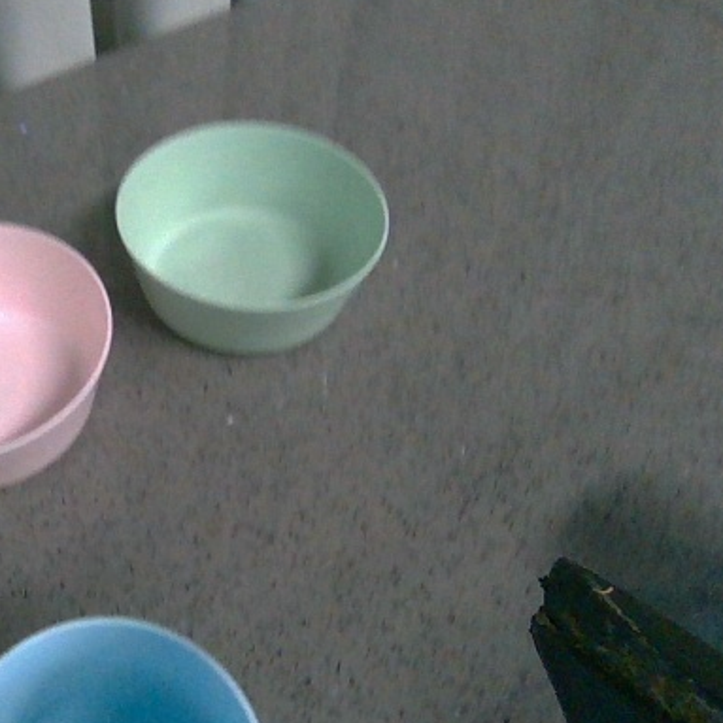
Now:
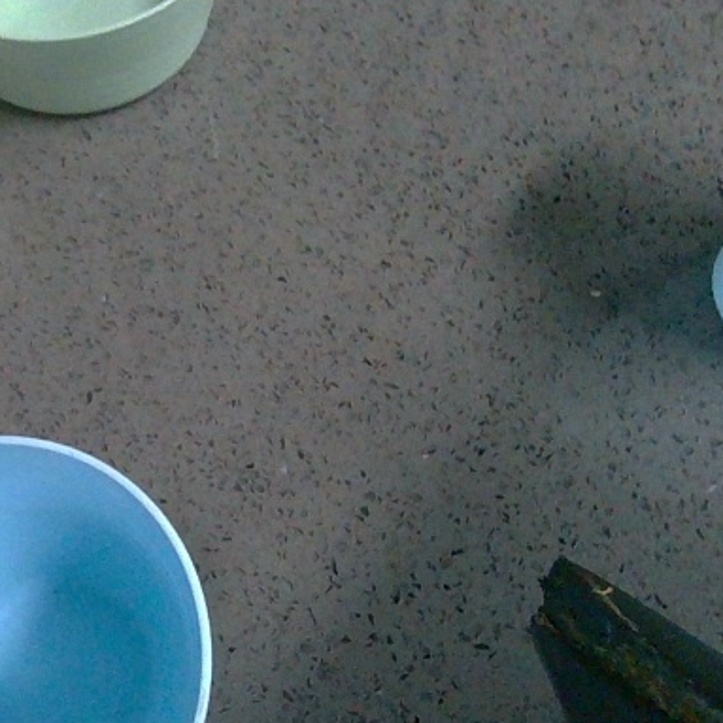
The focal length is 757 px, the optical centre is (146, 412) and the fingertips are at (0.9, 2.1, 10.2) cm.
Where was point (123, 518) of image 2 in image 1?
[204, 694]
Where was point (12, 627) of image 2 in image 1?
out of view
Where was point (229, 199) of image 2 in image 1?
[333, 449]
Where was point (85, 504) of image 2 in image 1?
[174, 679]
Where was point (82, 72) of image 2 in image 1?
[235, 327]
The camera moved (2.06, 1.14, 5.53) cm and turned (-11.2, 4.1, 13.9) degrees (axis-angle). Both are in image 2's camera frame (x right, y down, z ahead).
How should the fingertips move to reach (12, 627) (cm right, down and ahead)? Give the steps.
Match in image 1: out of view, so can't triangulate
Estimated depth ~ 20.8 cm
Right of the camera = (x - centre x) * depth / focal length = (12 - 146) * 20.8 / 757 = -3.7 cm
Down from the camera = (y - centre y) * depth / focal length = (627 - 412) * 20.8 / 757 = 5.9 cm
From the fingertips = (right, down, depth) - fingertips = (-3.7, 5.9, 20.8) - (0.9, 2.1, 10.2) = (-4.6, 3.8, 10.6) cm
If I closed now, would that point be between the fingertips? no
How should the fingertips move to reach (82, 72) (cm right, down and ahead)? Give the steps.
Match in image 1: (235, 327)
Lens distortion: small
Corrected for the turn = (235, 327) rotated by (11.2, -4.1, -13.9) degrees = (141, 161)
Parallax in y = 161 - 72 = 89 px
Pixels from centre = 161 - 412 = -251 px
Depth = (focal length * move down - pixels from centre * move ahead) / parallax = (757 * 1.14 - (-251) * 5.53) / 89 = (862.98 - (-1388.03)) / 89 = 2251.01 / 89 = 25.3 cm
Right of the camera = (x - centre x) * depth / focal length = (82 - 146) * 25.3 / 757 = -2.1 cm
Down from the camera = (y - centre y) * depth / focal length = (72 - 412) * 25.3 / 757 = -11.4 cm
From the fingertips = (right, down, depth) - fingertips = (-2.1, -11.4, 25.3) - (0.9, 2.1, 10.2) = (-3.0, -13.5, 15.1) cm
If I closed now, would that point be between the fingertips? no
